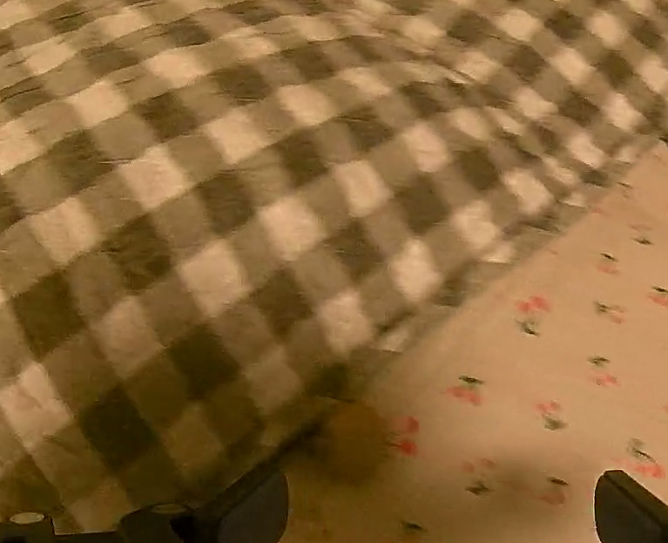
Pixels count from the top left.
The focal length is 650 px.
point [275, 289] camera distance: 19.0 centimeters.
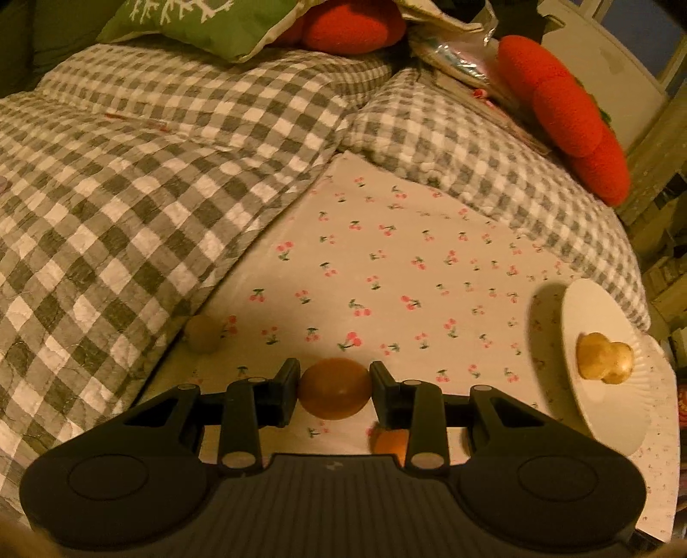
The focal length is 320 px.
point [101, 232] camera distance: 15.7 centimeters.
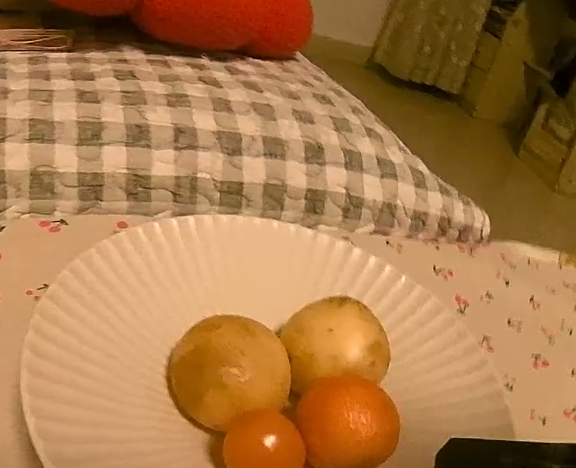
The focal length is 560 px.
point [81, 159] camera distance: 33.2 centimeters.
